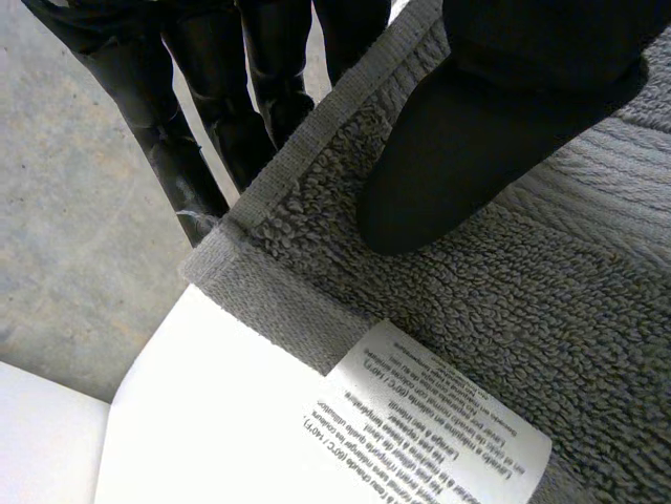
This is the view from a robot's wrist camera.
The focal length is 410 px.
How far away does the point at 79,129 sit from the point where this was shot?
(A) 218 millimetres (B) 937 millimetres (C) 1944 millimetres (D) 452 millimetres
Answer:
D
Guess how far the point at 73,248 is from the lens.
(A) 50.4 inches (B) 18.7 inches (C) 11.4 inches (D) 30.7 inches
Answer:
B
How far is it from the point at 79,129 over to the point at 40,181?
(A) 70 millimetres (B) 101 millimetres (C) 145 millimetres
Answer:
A
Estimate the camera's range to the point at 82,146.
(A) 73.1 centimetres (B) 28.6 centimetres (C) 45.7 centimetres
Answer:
C
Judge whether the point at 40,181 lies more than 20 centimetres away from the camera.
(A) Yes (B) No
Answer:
A
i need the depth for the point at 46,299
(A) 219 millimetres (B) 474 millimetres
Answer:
B
